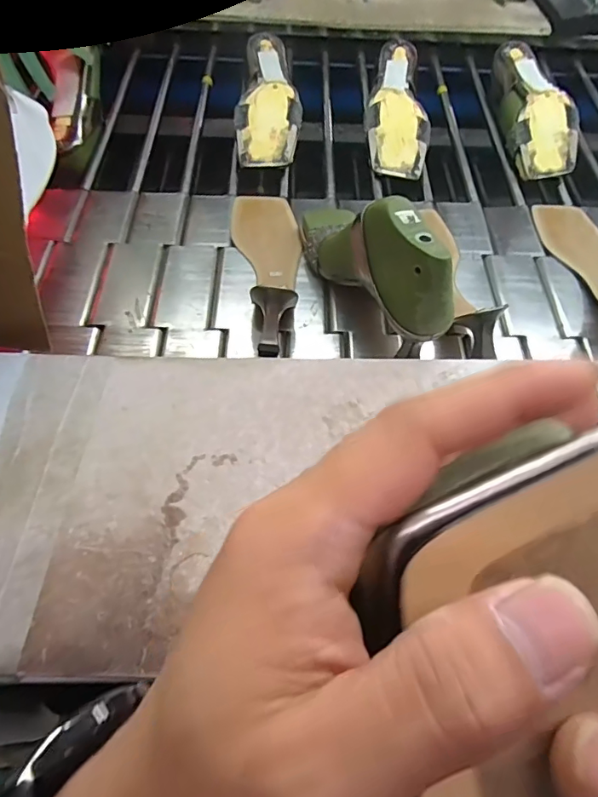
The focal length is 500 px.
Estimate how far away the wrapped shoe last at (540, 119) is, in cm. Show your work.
Edge pixels: (510, 41), (559, 176)
True size ≈ 21.0 cm
Size in the image = √((559 − 510)² + (176 − 41)²) = 144 px
Depth = focal length × true size / size in the image = 500 × 21.0 / 144 = 72.9 cm
